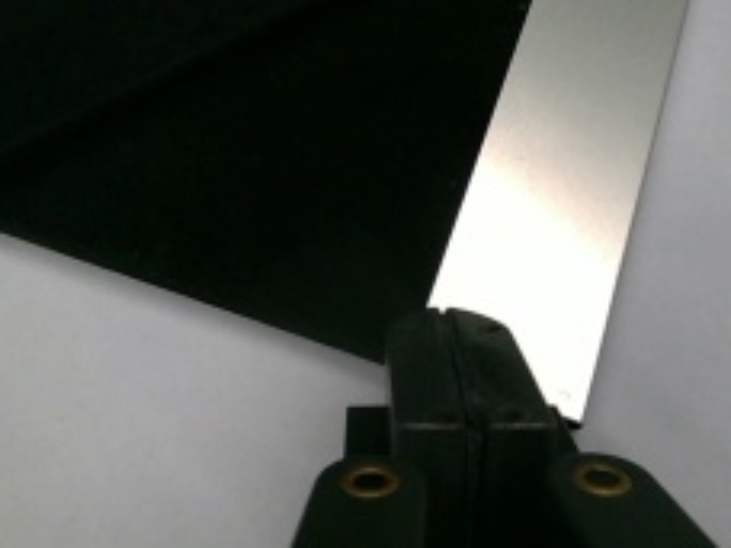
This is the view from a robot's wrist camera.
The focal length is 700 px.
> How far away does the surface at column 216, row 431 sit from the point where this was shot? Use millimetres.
About 109 millimetres.
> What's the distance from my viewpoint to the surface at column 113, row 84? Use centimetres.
About 13.2 centimetres.
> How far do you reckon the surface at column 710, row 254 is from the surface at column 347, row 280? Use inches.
About 2.6 inches.
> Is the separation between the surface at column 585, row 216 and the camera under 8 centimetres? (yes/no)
No.
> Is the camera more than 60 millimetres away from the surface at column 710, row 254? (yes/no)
Yes.
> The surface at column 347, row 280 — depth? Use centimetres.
About 10.3 centimetres.
